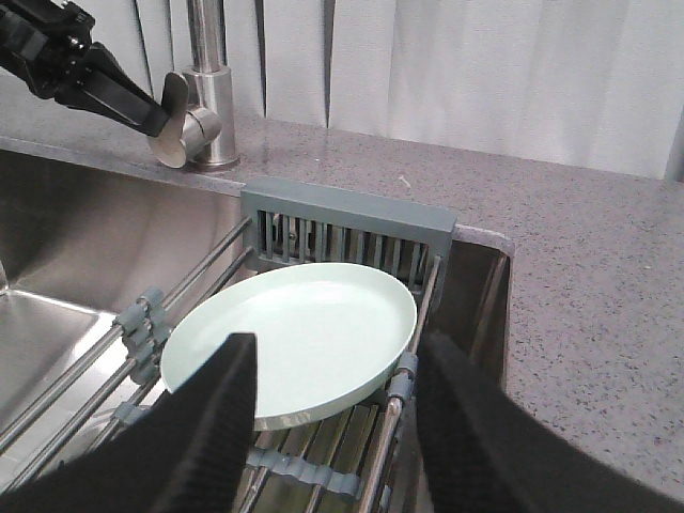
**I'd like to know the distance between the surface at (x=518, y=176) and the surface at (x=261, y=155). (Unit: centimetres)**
Roughly 26.2 centimetres

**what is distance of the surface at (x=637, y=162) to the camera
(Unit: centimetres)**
Roughly 54.4 centimetres

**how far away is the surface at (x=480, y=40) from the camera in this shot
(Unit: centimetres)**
Roughly 53.6 centimetres

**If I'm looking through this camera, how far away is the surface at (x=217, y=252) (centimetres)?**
Roughly 44.0 centimetres

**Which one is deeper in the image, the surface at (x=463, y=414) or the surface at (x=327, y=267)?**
The surface at (x=327, y=267)

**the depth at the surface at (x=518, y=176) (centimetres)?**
Roughly 53.4 centimetres

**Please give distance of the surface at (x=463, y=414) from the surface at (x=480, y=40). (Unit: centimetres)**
Roughly 51.6 centimetres

